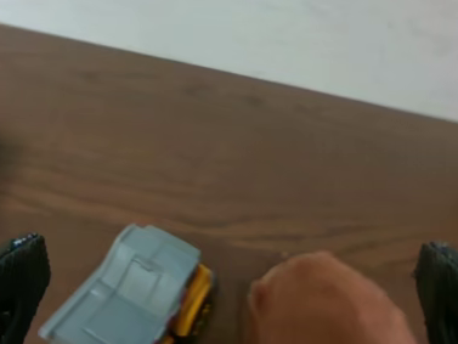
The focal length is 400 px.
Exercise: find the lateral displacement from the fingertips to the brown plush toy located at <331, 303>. right: 5.3 cm
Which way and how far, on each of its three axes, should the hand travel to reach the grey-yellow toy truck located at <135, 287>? left: 4.7 cm, down: 8.4 cm and forward: 7.3 cm
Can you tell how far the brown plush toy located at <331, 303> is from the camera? 20.4 cm
